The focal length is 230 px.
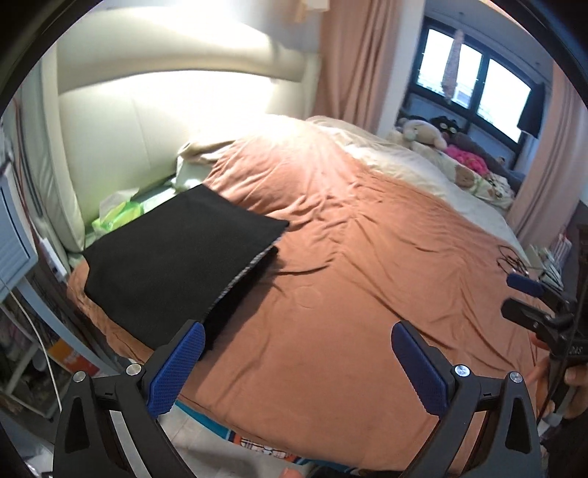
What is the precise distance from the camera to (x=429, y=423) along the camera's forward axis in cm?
23.5

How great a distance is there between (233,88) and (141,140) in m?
0.48

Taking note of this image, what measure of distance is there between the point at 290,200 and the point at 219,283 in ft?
1.20

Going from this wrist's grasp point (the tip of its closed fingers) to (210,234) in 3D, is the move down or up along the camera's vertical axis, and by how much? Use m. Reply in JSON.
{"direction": "up", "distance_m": 0.064}

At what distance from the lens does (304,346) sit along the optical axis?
1.060 feet

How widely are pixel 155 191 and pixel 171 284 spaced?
1.693 feet

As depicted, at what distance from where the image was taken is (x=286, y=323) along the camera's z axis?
1.142 ft

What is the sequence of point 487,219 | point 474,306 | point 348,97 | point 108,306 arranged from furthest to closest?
point 348,97
point 487,219
point 474,306
point 108,306

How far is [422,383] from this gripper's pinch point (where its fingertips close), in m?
0.08

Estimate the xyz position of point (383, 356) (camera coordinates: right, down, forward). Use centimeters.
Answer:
(14.5, 17.5, 33.0)

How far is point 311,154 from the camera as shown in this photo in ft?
2.40

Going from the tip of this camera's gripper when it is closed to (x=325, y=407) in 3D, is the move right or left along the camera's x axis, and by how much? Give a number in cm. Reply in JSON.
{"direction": "right", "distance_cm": 3.9}

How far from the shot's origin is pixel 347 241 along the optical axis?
1.822ft

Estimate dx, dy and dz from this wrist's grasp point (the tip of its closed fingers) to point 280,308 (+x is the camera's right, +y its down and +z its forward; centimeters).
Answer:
(-2.6, 5.9, 23.8)

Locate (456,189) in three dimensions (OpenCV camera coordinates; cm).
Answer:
(103.3, -40.0, 114.9)

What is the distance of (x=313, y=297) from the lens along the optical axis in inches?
15.89

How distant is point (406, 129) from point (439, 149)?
0.962ft

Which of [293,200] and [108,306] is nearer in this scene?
[108,306]

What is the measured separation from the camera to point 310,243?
51.8cm

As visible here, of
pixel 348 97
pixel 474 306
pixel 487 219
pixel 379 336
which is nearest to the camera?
pixel 379 336

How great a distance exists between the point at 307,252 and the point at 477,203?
1.36 m

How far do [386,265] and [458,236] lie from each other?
45.5 centimetres

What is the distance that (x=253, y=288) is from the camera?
38.9cm

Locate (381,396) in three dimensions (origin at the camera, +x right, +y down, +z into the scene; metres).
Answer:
(0.128, 0.217, 0.274)

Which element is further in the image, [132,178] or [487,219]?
[487,219]

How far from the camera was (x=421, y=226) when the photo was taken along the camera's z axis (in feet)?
2.29
